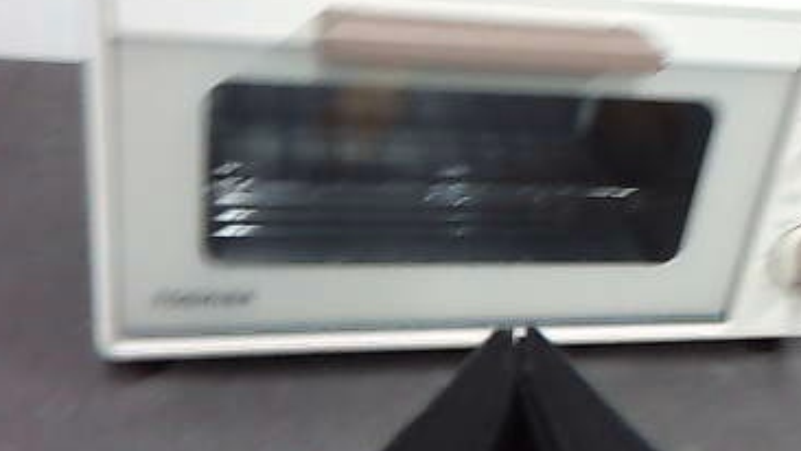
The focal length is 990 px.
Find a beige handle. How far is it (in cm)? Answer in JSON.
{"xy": [355, 38], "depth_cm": 35.6}
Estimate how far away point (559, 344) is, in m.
0.53
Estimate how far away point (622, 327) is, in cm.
49.6
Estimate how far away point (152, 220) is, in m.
0.41
